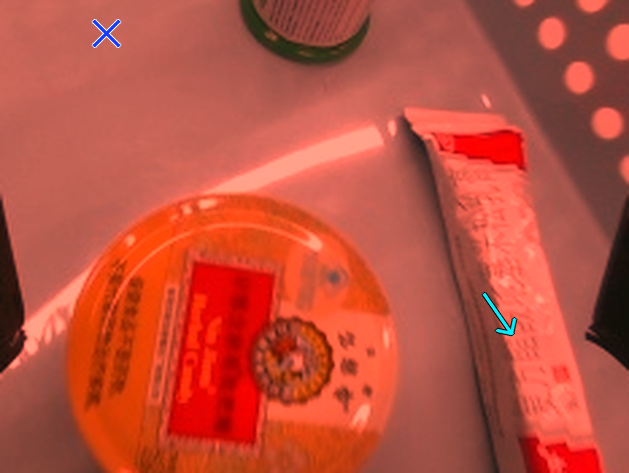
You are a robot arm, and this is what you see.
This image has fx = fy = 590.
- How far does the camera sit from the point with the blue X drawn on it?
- 162mm
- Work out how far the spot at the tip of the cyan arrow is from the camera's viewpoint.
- 144mm
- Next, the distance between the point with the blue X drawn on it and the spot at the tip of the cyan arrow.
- 134mm
